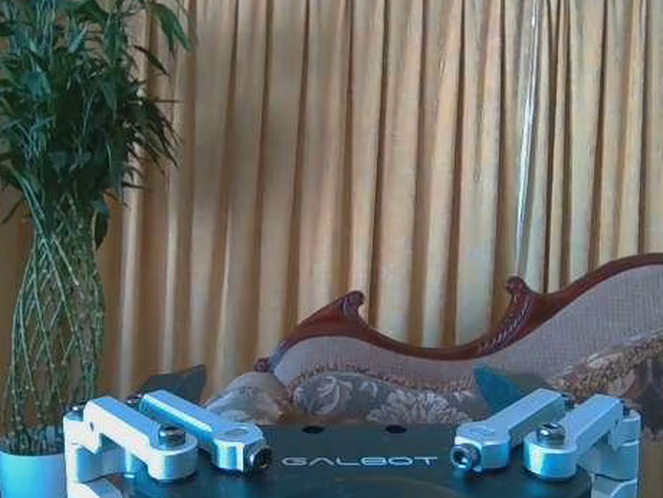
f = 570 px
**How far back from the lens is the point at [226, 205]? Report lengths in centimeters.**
258.9cm

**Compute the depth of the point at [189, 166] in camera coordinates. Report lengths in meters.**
2.588m

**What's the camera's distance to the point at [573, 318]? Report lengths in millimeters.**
1964mm

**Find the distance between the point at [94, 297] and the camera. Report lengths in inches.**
77.6in

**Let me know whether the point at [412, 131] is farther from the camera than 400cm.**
no

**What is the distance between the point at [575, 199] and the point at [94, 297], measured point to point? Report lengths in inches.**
80.3in

